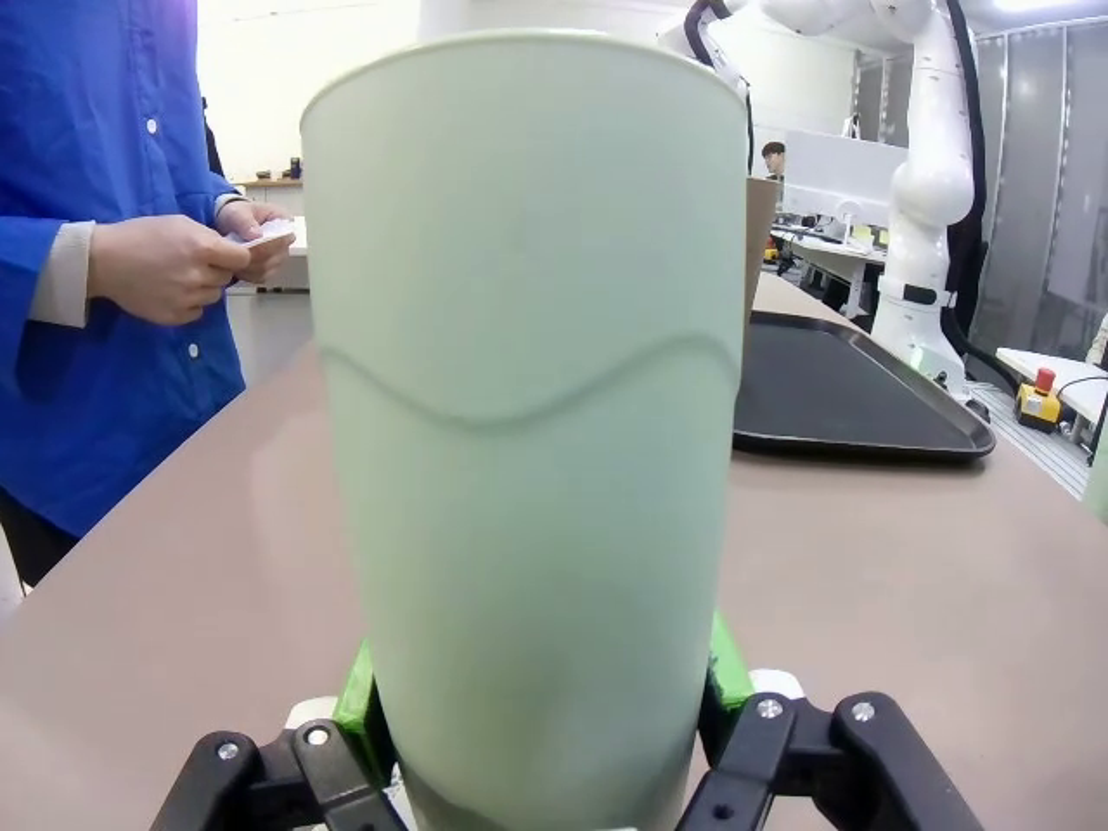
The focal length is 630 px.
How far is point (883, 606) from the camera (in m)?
0.237
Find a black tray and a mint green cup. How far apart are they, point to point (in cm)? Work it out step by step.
Black tray: pixel (824, 393), depth ≈ 46.2 cm
Mint green cup: pixel (525, 198), depth ≈ 6.0 cm
Gap across the image ≈ 21.7 cm
Depth gap = 46.2 - 6.0 = 40.2 cm
Distance = sqrt(gap across the image^2 + depth gap^2) = sqrt(21.7^2 + 40.2^2) = 45.7 cm
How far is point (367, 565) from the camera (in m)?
0.083
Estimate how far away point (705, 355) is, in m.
0.075
